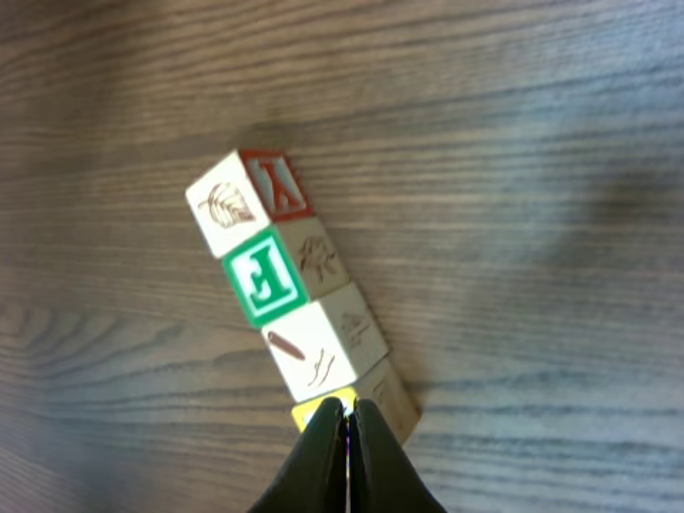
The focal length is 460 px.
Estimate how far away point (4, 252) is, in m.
0.30
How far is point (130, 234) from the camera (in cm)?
24.0
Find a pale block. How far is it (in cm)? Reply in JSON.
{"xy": [325, 339], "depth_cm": 15.6}
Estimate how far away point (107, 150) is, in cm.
23.8
